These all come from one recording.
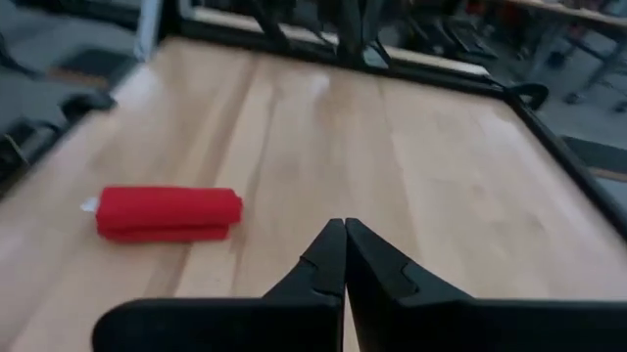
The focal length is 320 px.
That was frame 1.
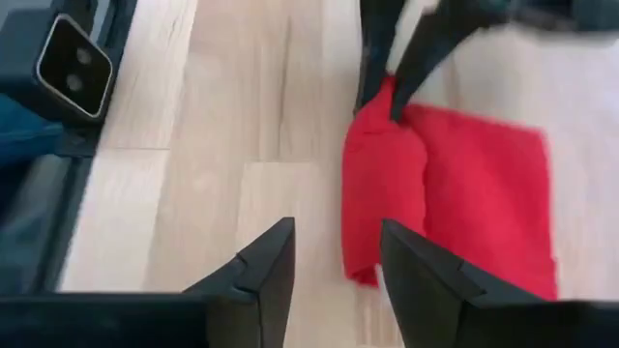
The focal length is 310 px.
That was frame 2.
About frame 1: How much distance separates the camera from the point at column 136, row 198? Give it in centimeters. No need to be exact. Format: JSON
{"result_cm": 28}
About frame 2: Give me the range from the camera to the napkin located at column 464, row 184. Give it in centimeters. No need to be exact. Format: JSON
{"result_cm": 19}
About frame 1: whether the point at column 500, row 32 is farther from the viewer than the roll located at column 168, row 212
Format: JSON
{"result": true}
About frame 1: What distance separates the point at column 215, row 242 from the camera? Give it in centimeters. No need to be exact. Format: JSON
{"result_cm": 31}
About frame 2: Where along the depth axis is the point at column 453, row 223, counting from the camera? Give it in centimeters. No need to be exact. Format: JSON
{"result_cm": 19}
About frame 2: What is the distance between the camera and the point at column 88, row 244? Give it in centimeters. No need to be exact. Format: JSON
{"result_cm": 18}
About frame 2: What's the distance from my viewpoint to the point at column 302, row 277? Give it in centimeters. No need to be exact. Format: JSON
{"result_cm": 18}
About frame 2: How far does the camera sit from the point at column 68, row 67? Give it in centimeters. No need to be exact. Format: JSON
{"result_cm": 17}
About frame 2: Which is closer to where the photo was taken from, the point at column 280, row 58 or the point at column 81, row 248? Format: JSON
{"result": "point at column 81, row 248"}
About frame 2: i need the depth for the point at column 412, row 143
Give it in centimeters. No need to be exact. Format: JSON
{"result_cm": 19}
